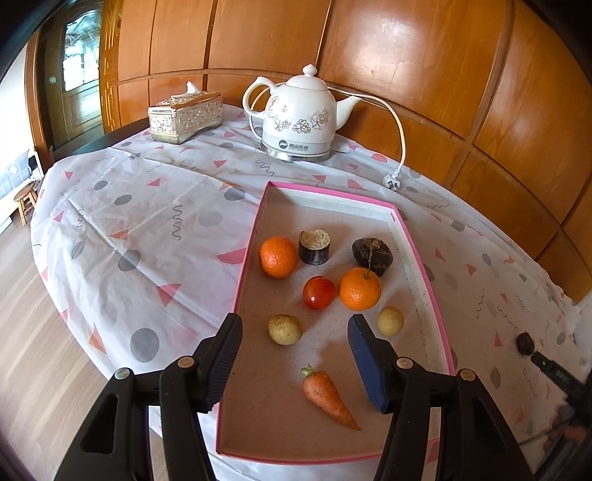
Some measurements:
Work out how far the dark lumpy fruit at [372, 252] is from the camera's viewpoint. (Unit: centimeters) About 23.0 centimeters from the camera.
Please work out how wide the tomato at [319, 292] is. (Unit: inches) I'd say 1.1 inches.
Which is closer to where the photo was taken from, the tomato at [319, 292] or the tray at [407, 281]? The tomato is nearer.
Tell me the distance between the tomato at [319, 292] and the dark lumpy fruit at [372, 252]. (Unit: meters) About 0.081 meters, straight-line.
